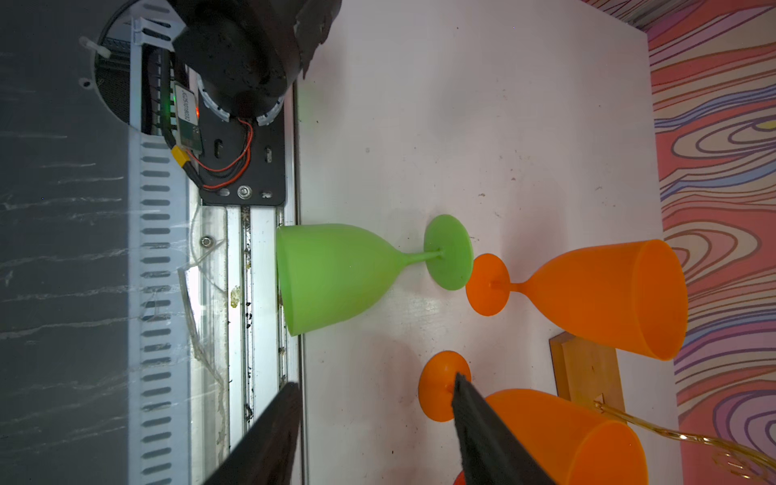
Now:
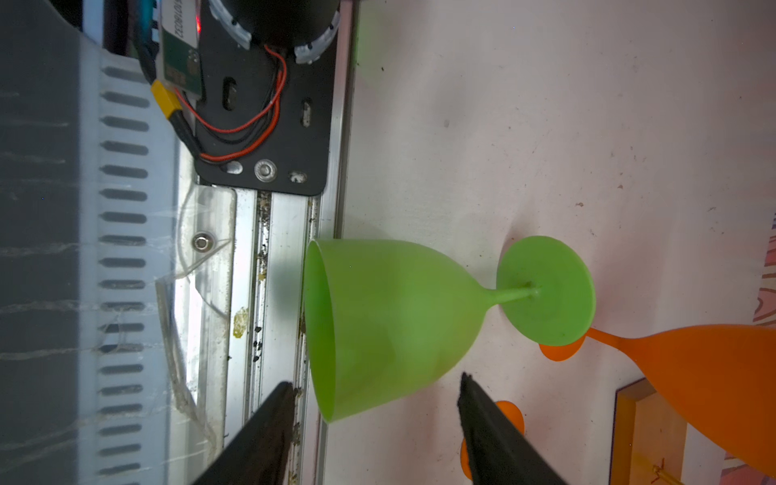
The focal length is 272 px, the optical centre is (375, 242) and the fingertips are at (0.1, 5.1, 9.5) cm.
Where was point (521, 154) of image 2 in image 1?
[428, 164]
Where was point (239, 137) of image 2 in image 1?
[226, 173]
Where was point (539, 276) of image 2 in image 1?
[442, 241]
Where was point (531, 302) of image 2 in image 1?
[441, 262]
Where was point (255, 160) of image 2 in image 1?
[237, 186]
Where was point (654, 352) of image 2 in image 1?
[537, 286]
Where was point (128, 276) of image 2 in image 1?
[159, 268]
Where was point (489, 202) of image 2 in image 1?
[408, 200]
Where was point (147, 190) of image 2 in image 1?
[169, 212]
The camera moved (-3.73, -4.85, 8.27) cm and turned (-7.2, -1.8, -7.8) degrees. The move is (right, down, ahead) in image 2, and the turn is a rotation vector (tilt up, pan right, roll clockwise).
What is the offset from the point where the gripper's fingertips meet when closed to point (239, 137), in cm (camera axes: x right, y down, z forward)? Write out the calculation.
Match in image 1: (226, 173)
Lens distortion: small
Without the rotation = (226, 173) rotated by (7.2, 1.8, 7.8) degrees = (244, 117)
Shift in y = 117 - 137 = -20 px
Pixels from centre = 117 - 242 = -125 px
Depth = (focal length * move down - pixels from centre * move ahead) / shift = (272 * (-4.85) - (-125) * 8.27) / (-20) = (-1319.2 - (-1033.75)) / (-20) = -285.45 / (-20) = 14.3 cm
Right of the camera: about -7.1 cm
Down from the camera: about -5.1 cm
Offset = (right, down, depth) - fingertips = (-7.1, -5.1, 14.3) - (0.1, 5.1, 9.5) = (-7.2, -10.2, 4.8) cm
Between the fingers? no
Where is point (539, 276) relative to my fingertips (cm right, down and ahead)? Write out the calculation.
Match in image 1: (442, 241)
Lens distortion: small
Without the rotation = (442, 241) rotated by (7.2, 1.8, 7.8) degrees = (453, 216)
Shift in x = 453 - 539 = -86 px
Pixels from centre = 453 - 375 = 78 px
Depth = (focal length * move right - pixels from centre * move ahead) / shift = (272 * (-3.73) - 78 * 8.27) / (-86) = (-1014.56 - 645.06) / (-86) = -1659.62 / (-86) = 19.3 cm
Right of the camera = (x - centre x) * depth / focal length = (539 - 375) * 19.3 / 272 = 11.6 cm
Down from the camera = (y - centre y) * depth / focal length = (276 - 242) * 19.3 / 272 = 2.4 cm
Offset = (right, down, depth) - fingertips = (11.6, 2.4, 19.3) - (0.1, 5.1, 9.5) = (11.5, -2.7, 9.8) cm
Between the fingers? no
